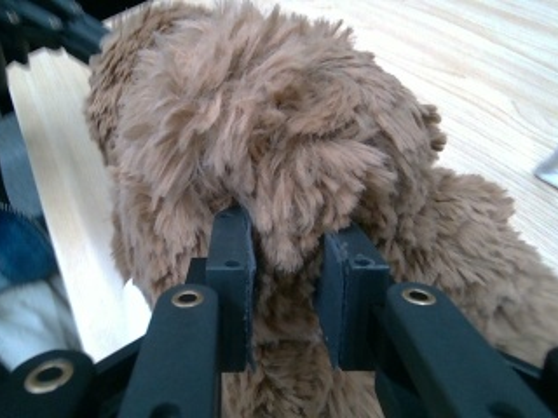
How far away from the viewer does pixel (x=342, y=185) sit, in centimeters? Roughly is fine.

9 centimeters.

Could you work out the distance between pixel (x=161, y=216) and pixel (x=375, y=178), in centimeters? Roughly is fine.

Just about 6 centimeters.

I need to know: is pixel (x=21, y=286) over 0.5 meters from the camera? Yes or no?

no

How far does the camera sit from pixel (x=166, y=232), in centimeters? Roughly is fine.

Looks like 10 centimeters.

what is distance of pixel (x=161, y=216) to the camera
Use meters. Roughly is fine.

Pixel (x=161, y=216) sits about 0.10 meters away.

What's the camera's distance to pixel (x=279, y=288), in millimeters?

Roughly 96 millimeters.

